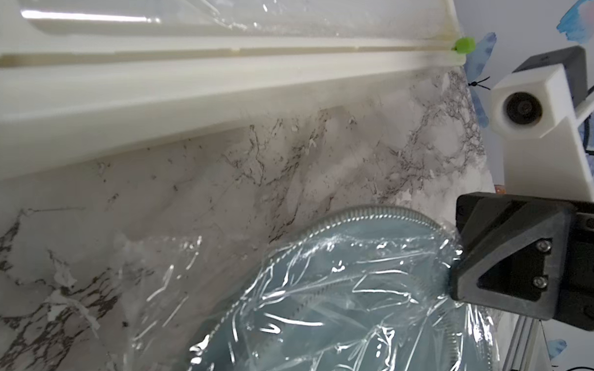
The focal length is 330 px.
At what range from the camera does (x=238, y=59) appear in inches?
5.03

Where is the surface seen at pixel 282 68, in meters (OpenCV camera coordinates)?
(-0.006, -0.044, 0.142)

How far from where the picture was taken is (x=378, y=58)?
20.3 cm

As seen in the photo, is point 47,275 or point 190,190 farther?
point 190,190

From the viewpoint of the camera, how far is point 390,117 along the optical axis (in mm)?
366

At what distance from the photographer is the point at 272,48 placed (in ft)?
0.47

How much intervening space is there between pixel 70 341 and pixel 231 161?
123 millimetres

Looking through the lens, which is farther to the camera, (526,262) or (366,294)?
(526,262)

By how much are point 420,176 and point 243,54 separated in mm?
309

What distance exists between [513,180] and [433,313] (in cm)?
10.4

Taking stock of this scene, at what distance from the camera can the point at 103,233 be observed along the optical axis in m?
0.15

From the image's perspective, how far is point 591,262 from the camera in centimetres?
18.4

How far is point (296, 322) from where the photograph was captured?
123mm

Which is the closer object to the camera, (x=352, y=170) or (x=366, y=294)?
(x=366, y=294)

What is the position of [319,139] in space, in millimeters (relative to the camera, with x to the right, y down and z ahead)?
(18, -34, 277)

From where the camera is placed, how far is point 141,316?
155 millimetres

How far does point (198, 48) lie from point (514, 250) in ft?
0.59
